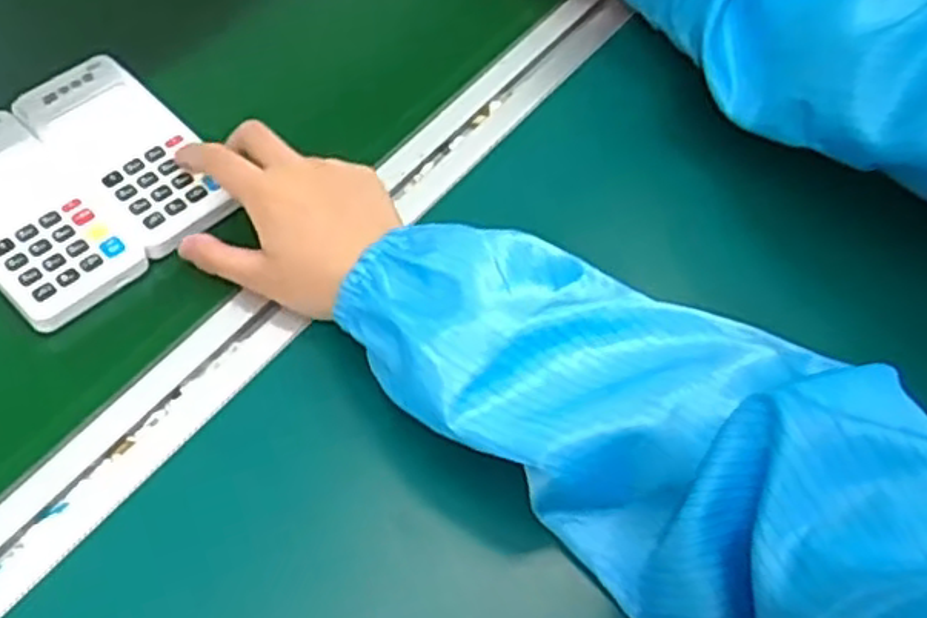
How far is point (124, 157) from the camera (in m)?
0.499
